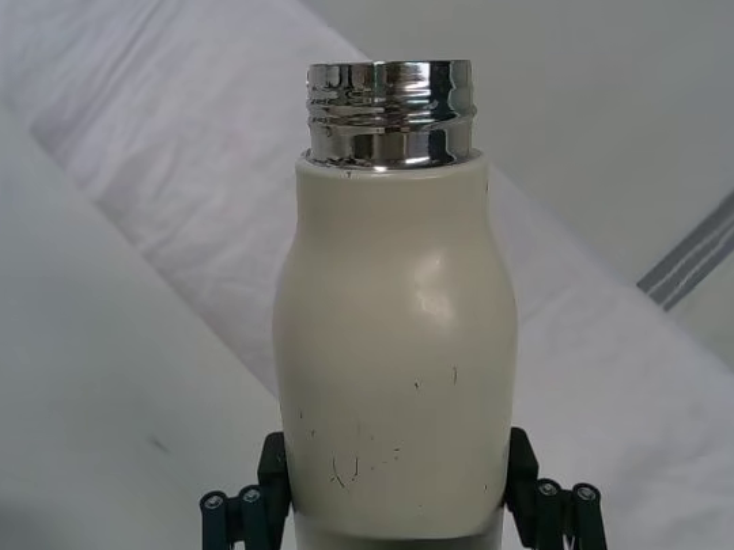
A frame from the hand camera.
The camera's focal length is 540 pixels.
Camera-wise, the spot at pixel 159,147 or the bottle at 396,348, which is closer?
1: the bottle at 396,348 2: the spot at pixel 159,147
1
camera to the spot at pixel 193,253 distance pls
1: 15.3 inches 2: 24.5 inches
2
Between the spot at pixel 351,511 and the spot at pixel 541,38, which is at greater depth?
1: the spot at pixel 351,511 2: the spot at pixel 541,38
2
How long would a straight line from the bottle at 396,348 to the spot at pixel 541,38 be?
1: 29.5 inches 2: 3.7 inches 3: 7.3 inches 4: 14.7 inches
1
